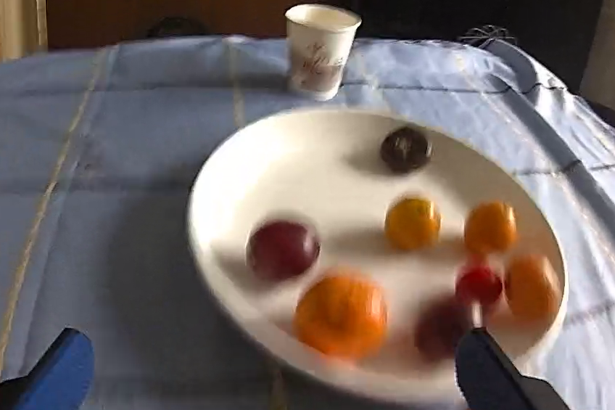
Q: How wide is the dark fruit at [281, 247], so I know how far to open the claw?
A: Close to 4.0 centimeters.
Q: Estimate the camera's range to the paper cup.
A: Estimated at 40.1 centimeters.
Q: Let me know whether the orange at [342, 316] exceeds 6 centimeters in width. Reply YES or NO.
A: NO
Q: i need the depth for the orange at [342, 316]
A: 20.7 centimeters.
